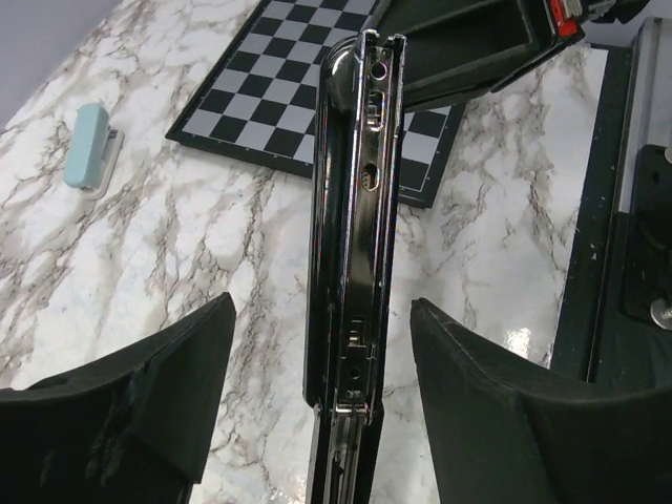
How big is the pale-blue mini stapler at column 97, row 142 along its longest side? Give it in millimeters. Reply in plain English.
Tip to tip, the pale-blue mini stapler at column 97, row 142 measures about 105 millimetres.
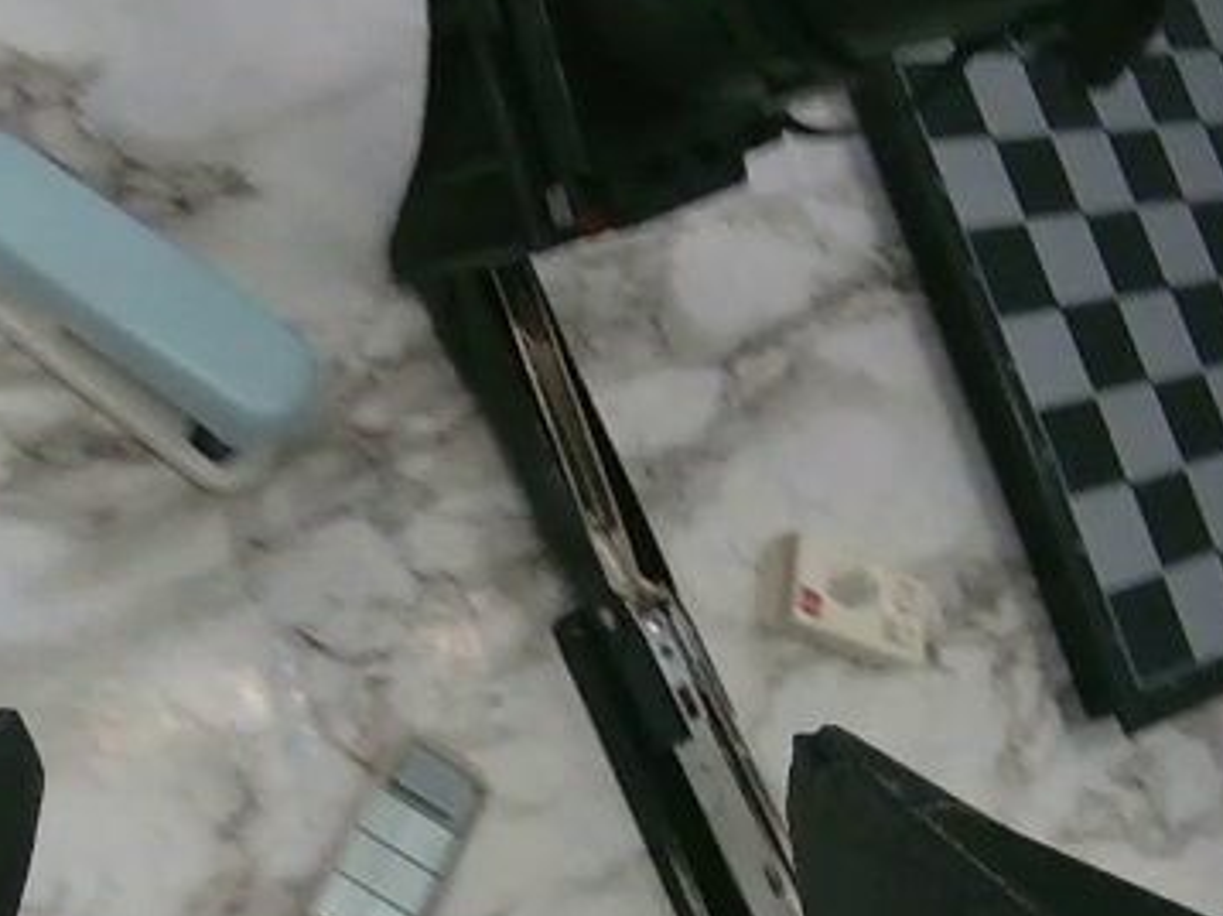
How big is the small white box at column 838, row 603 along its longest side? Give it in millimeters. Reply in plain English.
Tip to tip, the small white box at column 838, row 603 measures about 59 millimetres.
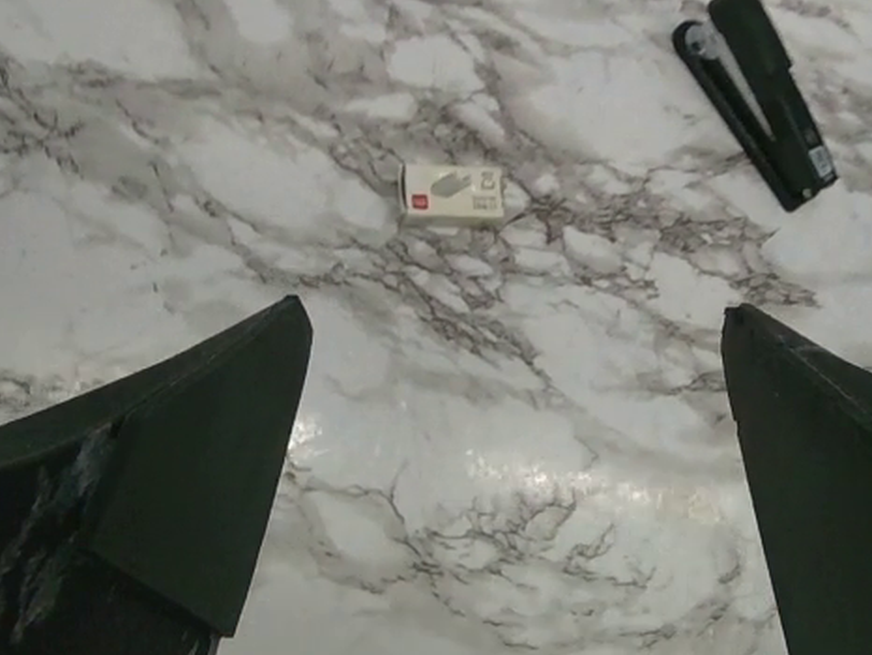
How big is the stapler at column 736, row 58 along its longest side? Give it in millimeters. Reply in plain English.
Tip to tip, the stapler at column 736, row 58 measures about 141 millimetres.
